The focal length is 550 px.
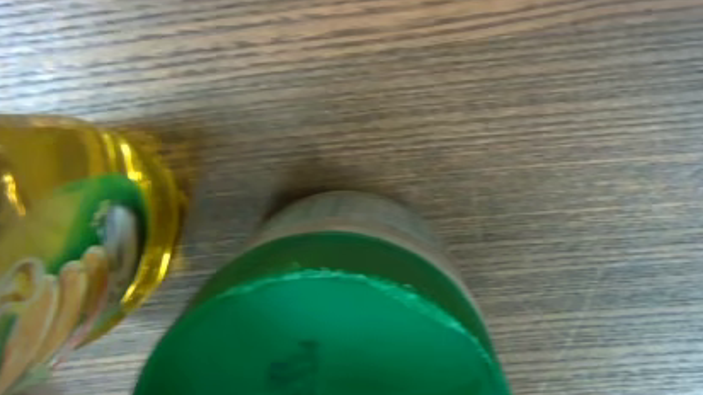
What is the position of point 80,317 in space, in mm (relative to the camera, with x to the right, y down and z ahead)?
(-57, 25, 117)

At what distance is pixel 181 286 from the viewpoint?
0.566 feet

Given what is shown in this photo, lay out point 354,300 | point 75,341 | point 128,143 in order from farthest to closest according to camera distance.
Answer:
point 128,143, point 75,341, point 354,300

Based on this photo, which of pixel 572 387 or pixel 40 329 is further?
pixel 572 387

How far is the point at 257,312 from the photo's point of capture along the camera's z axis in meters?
0.083

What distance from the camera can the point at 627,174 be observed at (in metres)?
0.161

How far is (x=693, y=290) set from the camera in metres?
0.165

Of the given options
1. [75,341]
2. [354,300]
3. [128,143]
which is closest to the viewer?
[354,300]

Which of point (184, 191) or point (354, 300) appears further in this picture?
point (184, 191)

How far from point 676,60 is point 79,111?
17.3 centimetres

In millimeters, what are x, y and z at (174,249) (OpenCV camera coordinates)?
(-53, 16, 168)

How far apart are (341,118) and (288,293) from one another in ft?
0.291

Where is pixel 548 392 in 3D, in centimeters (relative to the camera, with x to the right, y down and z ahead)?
(6.4, 6.3, 17.2)

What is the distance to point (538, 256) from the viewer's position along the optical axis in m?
0.166

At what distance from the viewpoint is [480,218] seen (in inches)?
6.50

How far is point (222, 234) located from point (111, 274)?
0.045m

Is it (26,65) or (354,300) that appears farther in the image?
(26,65)

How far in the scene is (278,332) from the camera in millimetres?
83

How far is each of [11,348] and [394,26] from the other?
120 millimetres

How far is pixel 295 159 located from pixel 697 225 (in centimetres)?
12.3

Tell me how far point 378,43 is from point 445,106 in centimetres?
2.6

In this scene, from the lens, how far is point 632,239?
16.4cm

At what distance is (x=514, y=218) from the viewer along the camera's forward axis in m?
0.164
